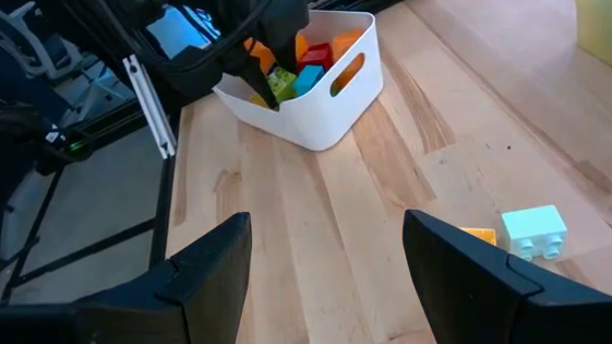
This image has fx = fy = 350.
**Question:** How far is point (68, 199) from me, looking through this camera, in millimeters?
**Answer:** ~2169 millimeters

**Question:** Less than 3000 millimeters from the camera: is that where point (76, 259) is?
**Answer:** Yes

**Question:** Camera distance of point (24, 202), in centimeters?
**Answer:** ~237.1 centimeters

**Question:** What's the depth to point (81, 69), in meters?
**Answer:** ~2.626 meters

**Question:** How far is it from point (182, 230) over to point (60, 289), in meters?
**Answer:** ~1.728 meters

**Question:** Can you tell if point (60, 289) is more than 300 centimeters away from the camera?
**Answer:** No

